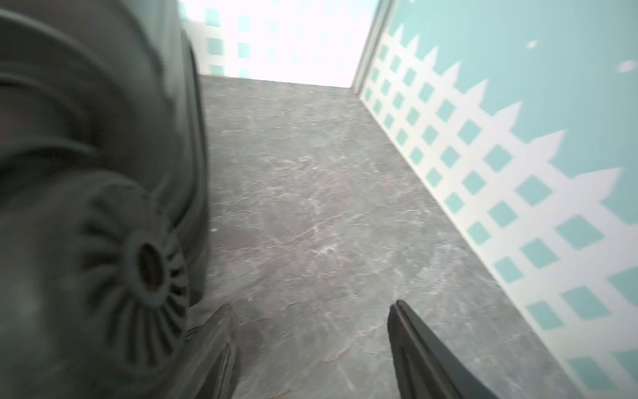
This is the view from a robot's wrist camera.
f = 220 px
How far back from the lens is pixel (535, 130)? I'd estimate 0.296m.
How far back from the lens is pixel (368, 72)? I'd estimate 0.609m.
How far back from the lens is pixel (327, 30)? I'd estimate 0.524m.
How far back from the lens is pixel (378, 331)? I'd estimate 0.233m.
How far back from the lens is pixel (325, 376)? I'd estimate 0.198m.
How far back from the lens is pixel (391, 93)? I'd estimate 0.547m.
